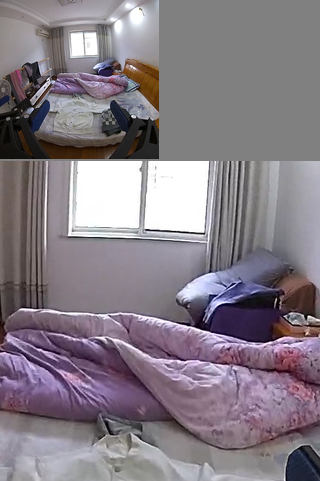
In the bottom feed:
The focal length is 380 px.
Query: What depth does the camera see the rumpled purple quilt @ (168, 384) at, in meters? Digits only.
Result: 1.38
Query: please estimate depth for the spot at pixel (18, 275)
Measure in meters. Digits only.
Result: 3.48
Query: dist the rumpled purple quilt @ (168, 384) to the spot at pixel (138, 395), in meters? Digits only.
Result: 0.12
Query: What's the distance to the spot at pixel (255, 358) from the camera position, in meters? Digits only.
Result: 1.53
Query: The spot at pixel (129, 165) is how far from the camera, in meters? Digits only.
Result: 3.42
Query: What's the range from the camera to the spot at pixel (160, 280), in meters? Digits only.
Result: 3.62
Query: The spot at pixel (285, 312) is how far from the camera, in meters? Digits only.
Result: 2.80
